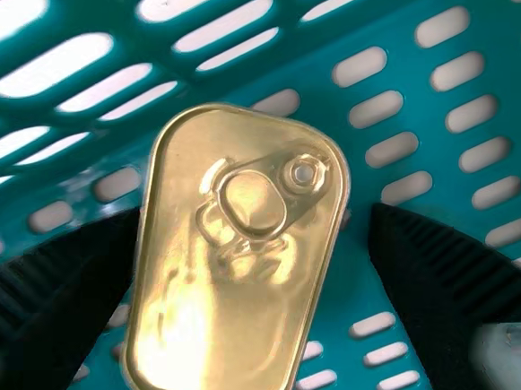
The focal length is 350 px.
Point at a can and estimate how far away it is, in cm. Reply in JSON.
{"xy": [248, 187], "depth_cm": 10.3}
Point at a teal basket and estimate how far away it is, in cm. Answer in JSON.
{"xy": [439, 93], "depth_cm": 13.6}
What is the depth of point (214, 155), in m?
0.104
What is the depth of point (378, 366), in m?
0.168
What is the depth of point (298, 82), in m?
0.136
